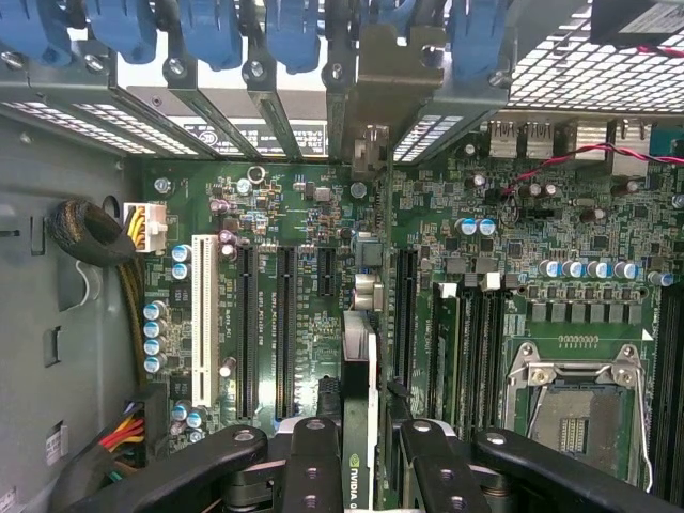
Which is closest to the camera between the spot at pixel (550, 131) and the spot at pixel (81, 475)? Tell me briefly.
The closer one is the spot at pixel (81, 475).
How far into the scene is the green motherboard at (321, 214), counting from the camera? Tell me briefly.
I'd say 21.8 centimeters.
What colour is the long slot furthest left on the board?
Off-white.
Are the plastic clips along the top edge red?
No, they're blue.
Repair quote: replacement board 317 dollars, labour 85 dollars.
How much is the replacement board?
The replacement board is 317 dollars.
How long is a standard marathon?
A standard marathon is about 42.2 kilometres long.
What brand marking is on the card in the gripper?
The card is marked NVIDIA.
